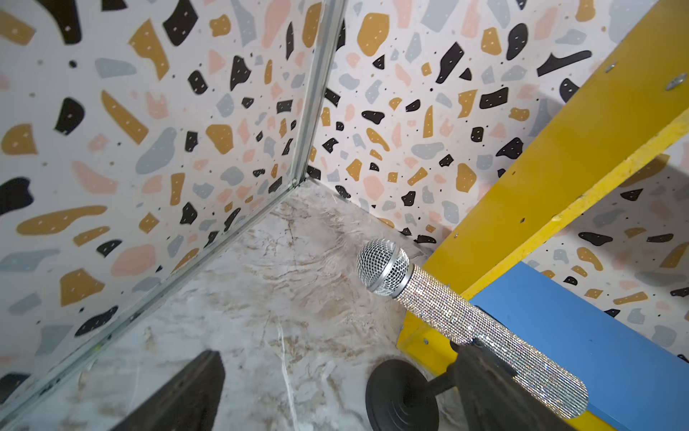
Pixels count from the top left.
| pixel (57, 107) depth (from camera) (centimetres) | 20.9 |
| pixel (178, 214) depth (from camera) (centimetres) | 38.5 |
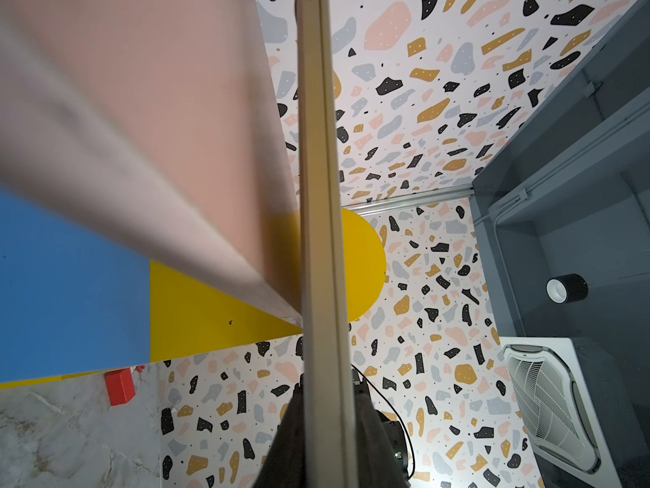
| pixel (413, 275) depth (from camera) (centimetres) | 80.0 |
| pixel (610, 276) depth (from camera) (centimetres) | 188.7 |
